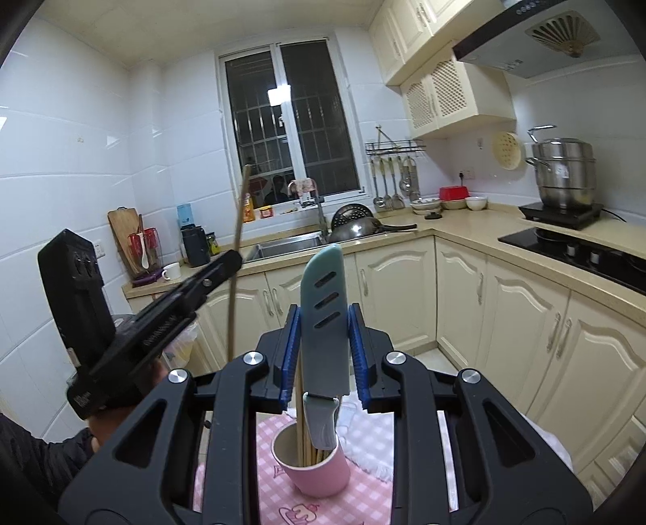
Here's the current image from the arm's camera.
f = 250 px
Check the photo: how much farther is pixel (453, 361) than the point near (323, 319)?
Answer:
1.07 metres
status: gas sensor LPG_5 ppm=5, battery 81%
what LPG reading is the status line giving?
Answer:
5 ppm
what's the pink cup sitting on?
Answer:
The pink cup is on a pink and white checked cloth.
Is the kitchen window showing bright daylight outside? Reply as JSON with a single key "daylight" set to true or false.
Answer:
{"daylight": false}
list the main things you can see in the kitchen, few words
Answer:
cabinets, sink, wok, steel pot, cooktop, range hood, pink cup, hanging ladles
